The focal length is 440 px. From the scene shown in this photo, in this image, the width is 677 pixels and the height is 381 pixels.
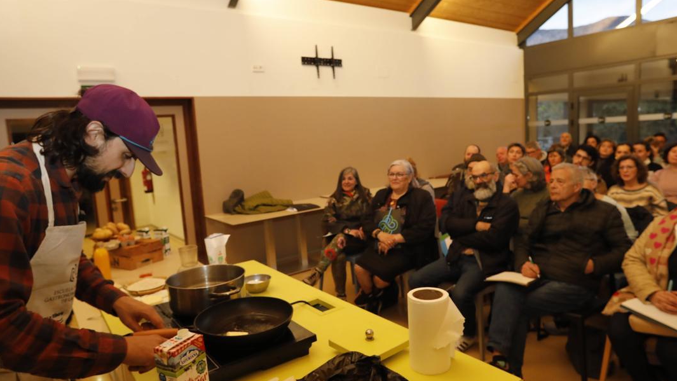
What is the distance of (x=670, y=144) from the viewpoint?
415 cm

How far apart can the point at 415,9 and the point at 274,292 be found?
530 centimetres

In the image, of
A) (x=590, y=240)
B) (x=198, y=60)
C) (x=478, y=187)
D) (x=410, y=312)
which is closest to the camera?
(x=410, y=312)

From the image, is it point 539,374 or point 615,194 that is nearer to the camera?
point 539,374

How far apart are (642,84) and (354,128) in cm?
447

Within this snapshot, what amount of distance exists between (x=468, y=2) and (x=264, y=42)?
335cm

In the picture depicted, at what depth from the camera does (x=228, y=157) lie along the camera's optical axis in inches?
187

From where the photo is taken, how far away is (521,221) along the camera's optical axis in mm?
3125

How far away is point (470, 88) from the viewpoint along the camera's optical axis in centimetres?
707

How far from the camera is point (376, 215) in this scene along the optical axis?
11.5 feet

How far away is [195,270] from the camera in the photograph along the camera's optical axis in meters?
1.65

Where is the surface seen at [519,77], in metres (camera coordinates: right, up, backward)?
(3.21, 1.99, -7.77)

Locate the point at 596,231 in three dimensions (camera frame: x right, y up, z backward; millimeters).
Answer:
(1472, -232, -2496)

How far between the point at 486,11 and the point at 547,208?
5.10 metres

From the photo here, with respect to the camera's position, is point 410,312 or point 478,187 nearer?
point 410,312

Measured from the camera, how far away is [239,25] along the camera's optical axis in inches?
185

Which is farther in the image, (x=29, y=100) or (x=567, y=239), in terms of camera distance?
(x=29, y=100)

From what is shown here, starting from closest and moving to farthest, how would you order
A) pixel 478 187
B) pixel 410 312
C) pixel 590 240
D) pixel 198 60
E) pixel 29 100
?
pixel 410 312
pixel 590 240
pixel 478 187
pixel 29 100
pixel 198 60

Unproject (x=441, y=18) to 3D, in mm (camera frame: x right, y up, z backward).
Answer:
(1535, 2569, -6543)

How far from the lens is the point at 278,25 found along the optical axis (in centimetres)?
496

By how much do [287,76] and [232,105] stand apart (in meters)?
0.77

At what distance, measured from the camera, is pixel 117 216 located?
5.19m

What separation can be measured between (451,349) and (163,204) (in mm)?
4815
